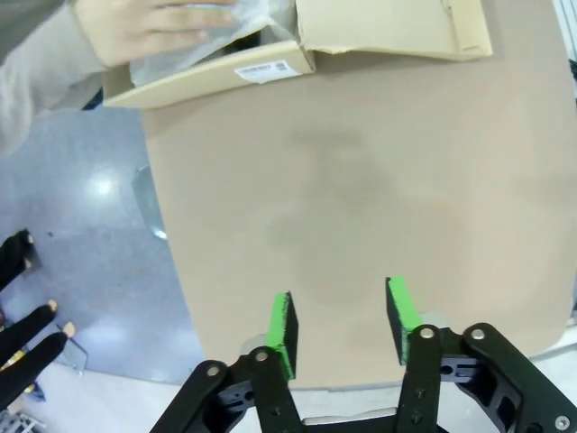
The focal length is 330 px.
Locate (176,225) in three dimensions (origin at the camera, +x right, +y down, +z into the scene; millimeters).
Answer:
(-159, 5, 440)

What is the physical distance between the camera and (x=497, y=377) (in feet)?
0.25

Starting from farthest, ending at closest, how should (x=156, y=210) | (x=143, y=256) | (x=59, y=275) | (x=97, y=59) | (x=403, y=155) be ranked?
(x=59, y=275) > (x=143, y=256) > (x=156, y=210) > (x=403, y=155) > (x=97, y=59)

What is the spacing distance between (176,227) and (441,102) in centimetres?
38.3

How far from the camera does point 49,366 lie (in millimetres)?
2084

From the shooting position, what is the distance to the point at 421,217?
1.249ft

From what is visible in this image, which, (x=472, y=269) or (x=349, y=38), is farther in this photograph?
(x=472, y=269)

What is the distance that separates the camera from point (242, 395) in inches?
3.68

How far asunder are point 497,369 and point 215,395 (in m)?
0.09

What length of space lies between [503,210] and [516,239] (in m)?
0.05

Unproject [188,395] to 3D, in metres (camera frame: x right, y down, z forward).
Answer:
(-0.030, 0.052, 0.085)

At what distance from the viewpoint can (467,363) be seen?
0.09 meters

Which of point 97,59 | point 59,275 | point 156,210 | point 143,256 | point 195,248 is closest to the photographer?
point 97,59

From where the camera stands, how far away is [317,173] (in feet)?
1.27

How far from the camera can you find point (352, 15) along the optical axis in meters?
0.24

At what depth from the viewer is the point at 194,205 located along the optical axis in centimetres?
42.7

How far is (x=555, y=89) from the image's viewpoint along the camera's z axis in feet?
0.99

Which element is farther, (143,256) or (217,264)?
(143,256)

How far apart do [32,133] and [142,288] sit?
1192 millimetres

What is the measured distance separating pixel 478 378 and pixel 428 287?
34.0 centimetres

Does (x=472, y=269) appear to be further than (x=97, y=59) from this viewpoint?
Yes

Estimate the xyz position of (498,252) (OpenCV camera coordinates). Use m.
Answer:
(0.277, 0.040, 0.373)

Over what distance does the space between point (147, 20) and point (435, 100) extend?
12.46 inches
